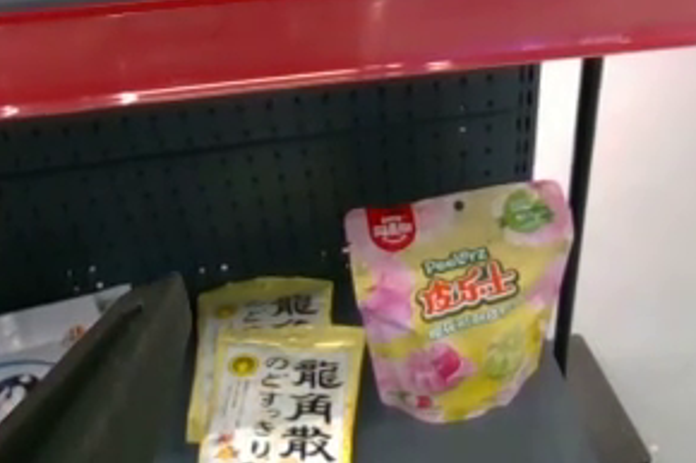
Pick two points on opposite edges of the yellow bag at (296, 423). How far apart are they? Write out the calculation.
Real span ≈ 12.4 cm
Endpoints: (208, 416), (354, 429)
Span in the image = √((354 − 208)² + (429 − 416)²) = 147 px
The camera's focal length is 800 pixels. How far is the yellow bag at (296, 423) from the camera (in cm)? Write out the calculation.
Depth = focal length × real span ÷ span in the image = 800 × 12.4 ÷ 147 = 67.5 cm
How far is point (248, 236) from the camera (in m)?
0.784
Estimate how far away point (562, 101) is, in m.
1.916
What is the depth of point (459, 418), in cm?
70.6
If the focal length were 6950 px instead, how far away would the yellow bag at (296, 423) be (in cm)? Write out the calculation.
Depth = focal length × real span ÷ span in the image = 6950 × 12.4 ÷ 147 = 586.3 cm
